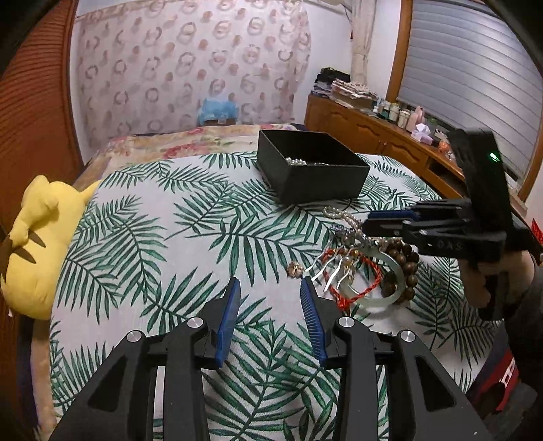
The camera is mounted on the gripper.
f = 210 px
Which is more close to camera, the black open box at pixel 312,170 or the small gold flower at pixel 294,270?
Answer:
the small gold flower
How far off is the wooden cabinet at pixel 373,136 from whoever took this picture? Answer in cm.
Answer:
134.5 cm
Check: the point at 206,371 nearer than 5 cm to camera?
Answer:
no
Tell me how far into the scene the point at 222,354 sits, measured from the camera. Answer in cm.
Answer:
6.9 cm
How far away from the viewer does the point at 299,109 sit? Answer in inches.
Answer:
80.0 in
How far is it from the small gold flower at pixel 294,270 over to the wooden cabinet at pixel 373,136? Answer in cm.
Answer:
158.1 cm
